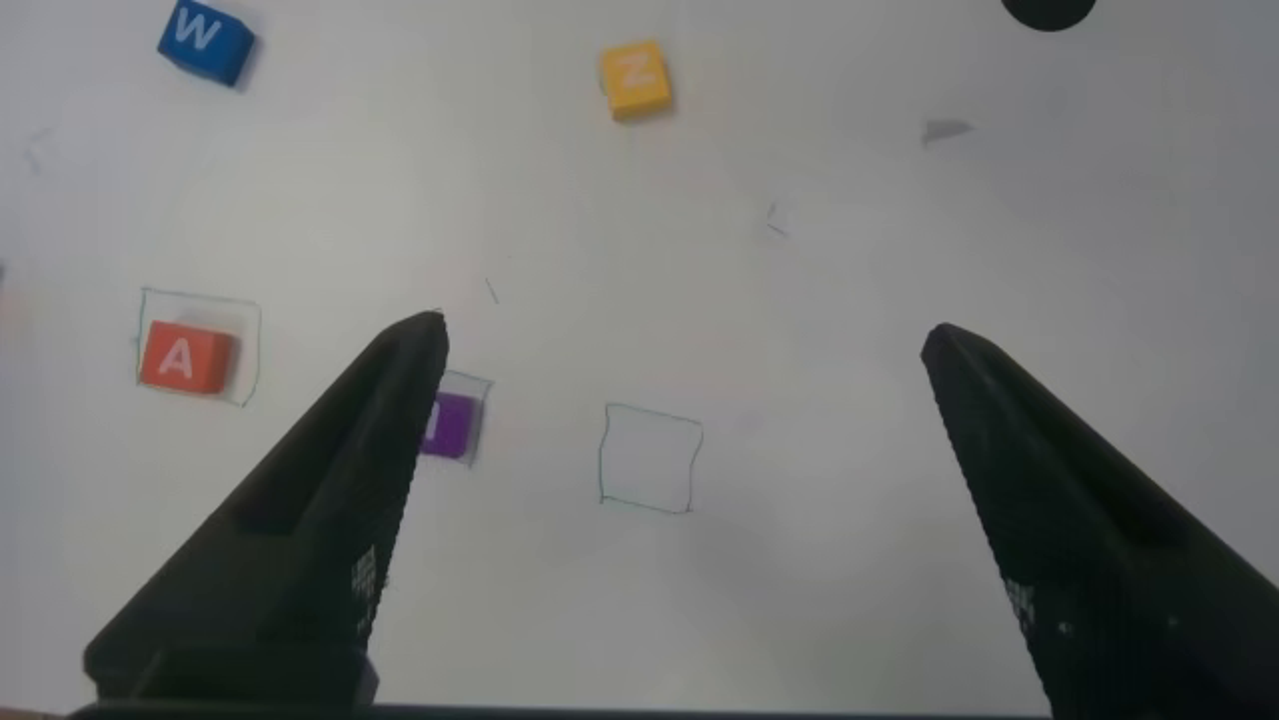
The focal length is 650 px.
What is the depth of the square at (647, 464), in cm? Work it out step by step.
Actual size ≈ 4.7 cm
Edges: (640, 506), (656, 413)
Size in the image = √((656 - 640)² + (506 - 413)²) = 94 px
Depth = focal length · actual size / size in the image = 650 · 4.7 / 94 = 32.5 cm
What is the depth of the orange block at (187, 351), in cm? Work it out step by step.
Actual size ≈ 3.1 cm
Edges: (180, 391), (193, 326)
Size in the image = √((193 - 180)² + (391 - 326)²) = 66 px
Depth = focal length · actual size / size in the image = 650 · 3.1 / 66 = 30.5 cm
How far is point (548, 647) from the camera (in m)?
0.322
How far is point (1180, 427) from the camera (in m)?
0.346
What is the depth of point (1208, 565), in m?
0.075
